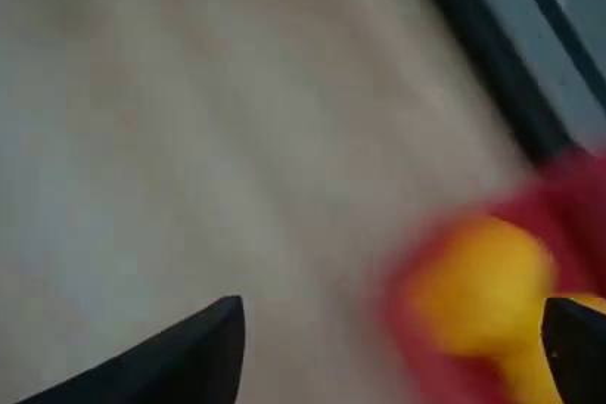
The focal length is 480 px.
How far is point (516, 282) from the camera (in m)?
0.190
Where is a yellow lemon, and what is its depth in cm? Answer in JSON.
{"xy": [482, 283], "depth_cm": 18.9}
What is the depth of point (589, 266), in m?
0.232
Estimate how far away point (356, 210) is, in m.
0.225
